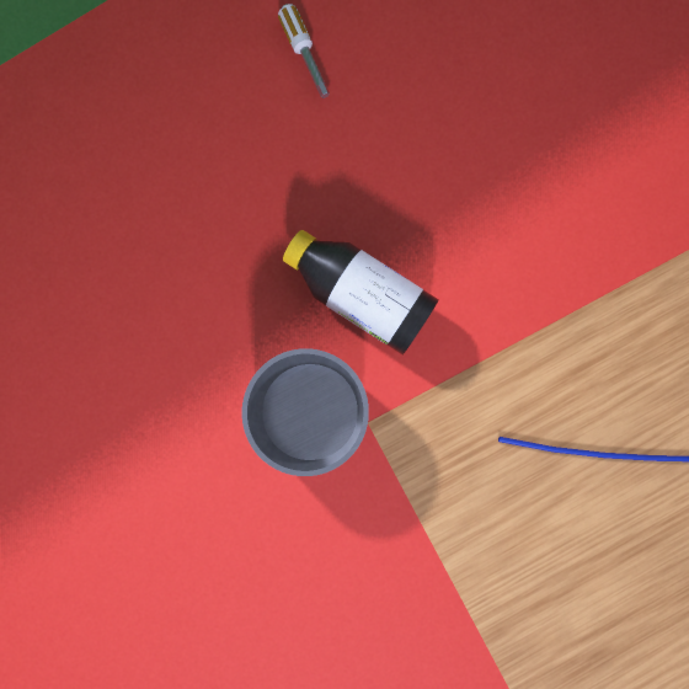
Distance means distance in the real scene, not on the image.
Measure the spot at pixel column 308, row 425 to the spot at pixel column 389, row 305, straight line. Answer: 121 millimetres
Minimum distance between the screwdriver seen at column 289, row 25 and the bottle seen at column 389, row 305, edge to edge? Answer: 127 millimetres
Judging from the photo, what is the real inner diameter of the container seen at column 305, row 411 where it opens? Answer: 84 millimetres
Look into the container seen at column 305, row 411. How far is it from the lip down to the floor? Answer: 62 millimetres
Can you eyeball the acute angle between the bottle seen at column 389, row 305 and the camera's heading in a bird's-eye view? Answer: 59 degrees
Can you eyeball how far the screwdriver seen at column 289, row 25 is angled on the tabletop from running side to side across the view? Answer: 66 degrees
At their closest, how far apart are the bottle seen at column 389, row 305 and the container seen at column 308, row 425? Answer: 34 millimetres
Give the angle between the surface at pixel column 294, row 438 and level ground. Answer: 0 degrees
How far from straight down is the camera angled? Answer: 6 degrees
